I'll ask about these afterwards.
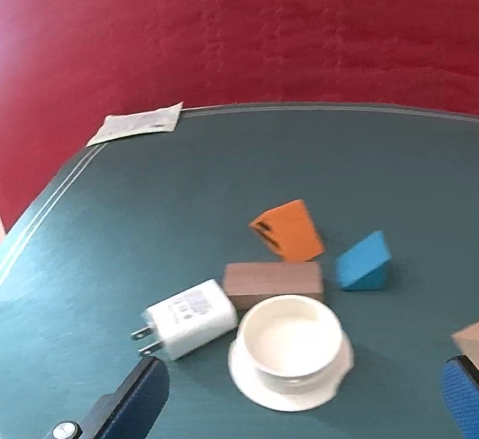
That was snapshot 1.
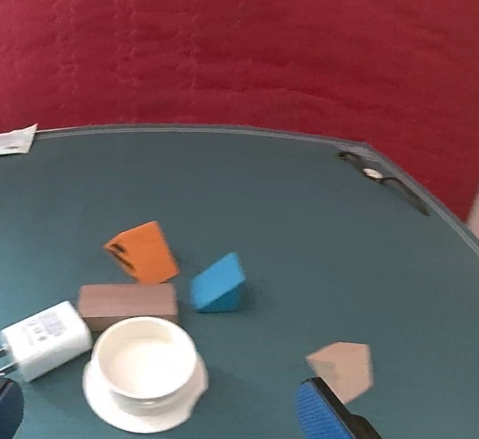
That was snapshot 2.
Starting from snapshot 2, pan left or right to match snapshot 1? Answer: Left
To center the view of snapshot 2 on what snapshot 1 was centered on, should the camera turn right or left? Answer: Left
